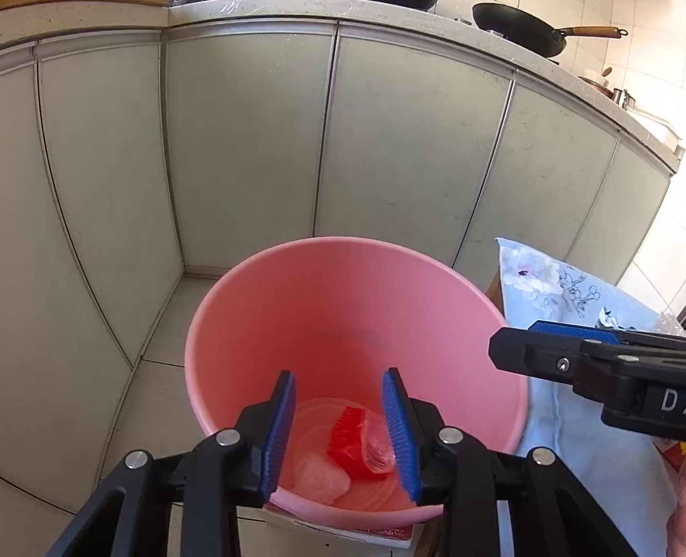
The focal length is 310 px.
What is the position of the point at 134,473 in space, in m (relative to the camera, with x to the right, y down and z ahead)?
(-0.052, 0.048, 0.054)

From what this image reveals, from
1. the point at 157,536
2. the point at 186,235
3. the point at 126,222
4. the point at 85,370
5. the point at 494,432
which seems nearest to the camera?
the point at 157,536

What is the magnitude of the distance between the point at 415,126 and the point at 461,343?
21.17 inches

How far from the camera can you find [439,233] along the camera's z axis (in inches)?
31.27

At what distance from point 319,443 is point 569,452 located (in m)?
0.263

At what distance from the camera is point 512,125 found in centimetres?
59.5

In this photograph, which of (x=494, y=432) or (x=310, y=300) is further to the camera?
(x=310, y=300)

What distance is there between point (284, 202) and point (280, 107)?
23.6 centimetres

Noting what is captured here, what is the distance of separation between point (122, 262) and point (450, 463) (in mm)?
659

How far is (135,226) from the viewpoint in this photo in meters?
0.558

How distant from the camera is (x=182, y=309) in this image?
775mm

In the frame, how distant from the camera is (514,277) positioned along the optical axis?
0.926ft

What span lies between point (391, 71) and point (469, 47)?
0.597ft

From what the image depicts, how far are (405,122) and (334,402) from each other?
569 millimetres

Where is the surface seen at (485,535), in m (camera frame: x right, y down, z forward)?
(0.029, 0.050, 0.042)

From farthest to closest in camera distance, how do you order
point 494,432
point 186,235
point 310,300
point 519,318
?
point 186,235, point 310,300, point 519,318, point 494,432

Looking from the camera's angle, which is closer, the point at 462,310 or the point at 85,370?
the point at 462,310

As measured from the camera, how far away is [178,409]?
22.23 inches

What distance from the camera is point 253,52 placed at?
50.6 centimetres

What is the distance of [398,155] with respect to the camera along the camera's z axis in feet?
2.174

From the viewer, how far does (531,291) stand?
0.858 ft

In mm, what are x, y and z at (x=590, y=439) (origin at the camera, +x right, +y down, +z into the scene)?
(181, 112, 151)

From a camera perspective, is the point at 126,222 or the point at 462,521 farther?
the point at 126,222
